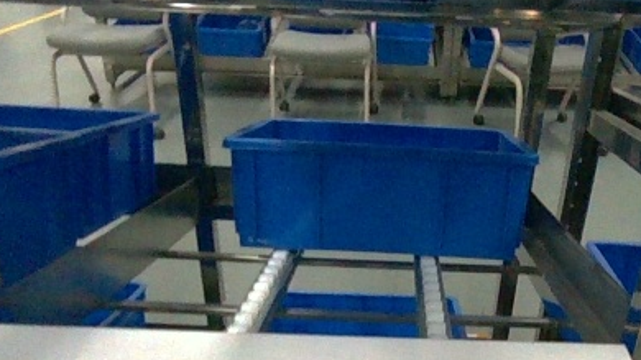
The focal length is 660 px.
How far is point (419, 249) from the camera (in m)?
1.039
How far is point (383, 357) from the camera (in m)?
0.600
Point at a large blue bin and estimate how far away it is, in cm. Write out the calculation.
Pixel: (451, 209)
Edges: (233, 181), (526, 195)
Span in the image = √((526 − 233)² + (195 − 181)²) = 293 px
Physical span ≈ 44.6 cm
Depth = focal length × physical span ÷ span in the image = 660 × 44.6 ÷ 293 = 100.5 cm
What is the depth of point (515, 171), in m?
0.987
